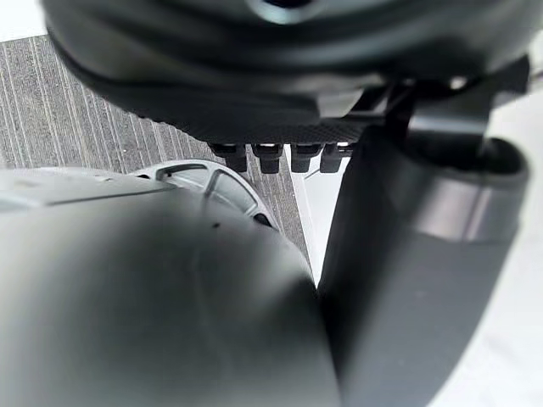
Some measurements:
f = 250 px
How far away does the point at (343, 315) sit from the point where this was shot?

About 66 mm

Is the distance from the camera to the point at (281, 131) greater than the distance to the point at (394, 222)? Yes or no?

Yes

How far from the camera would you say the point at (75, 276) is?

About 63 mm

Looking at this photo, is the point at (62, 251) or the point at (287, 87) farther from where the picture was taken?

The point at (62, 251)

